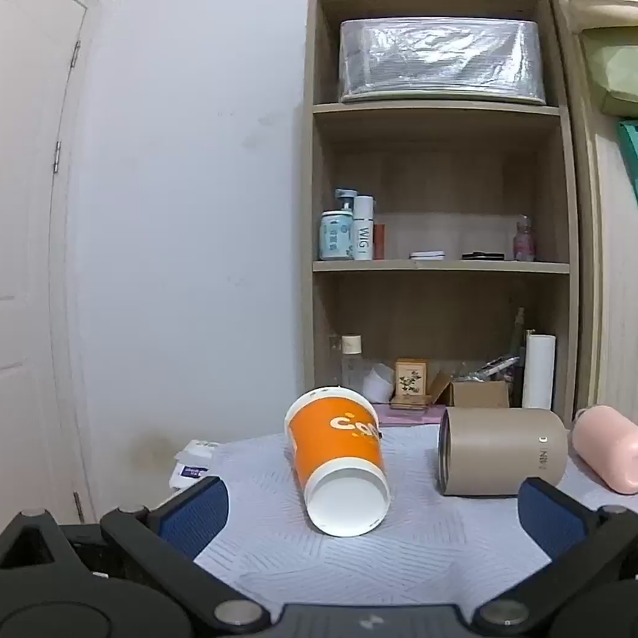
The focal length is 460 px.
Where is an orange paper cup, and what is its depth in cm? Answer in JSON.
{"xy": [336, 460], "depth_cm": 30.8}
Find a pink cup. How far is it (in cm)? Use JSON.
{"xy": [615, 447], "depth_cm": 34.9}
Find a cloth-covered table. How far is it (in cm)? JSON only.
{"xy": [338, 565], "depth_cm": 27.0}
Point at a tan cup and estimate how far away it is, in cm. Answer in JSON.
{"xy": [503, 451], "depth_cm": 34.0}
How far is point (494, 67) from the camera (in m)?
0.655
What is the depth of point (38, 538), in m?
0.074
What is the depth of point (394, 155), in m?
0.969
